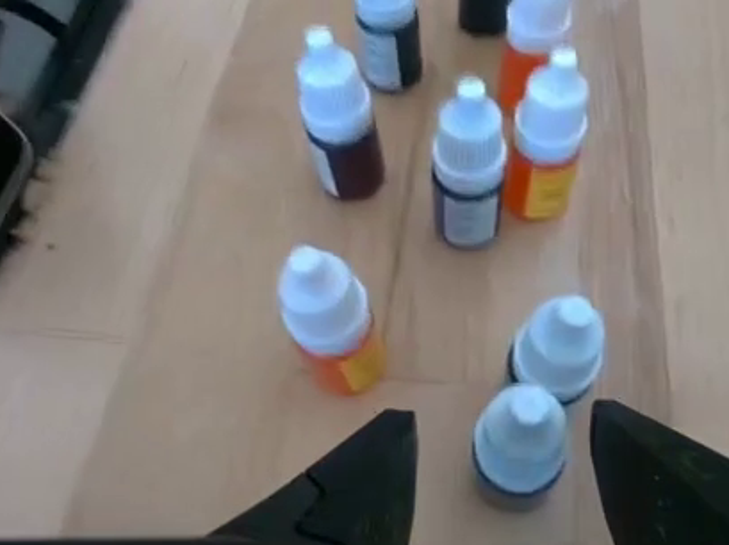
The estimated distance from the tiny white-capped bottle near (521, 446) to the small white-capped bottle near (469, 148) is 2.7 inches.
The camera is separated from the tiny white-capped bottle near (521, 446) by 3.9 inches.
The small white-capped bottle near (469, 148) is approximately 0.7 inches in width.
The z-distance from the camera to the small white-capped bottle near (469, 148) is 5.1 inches.
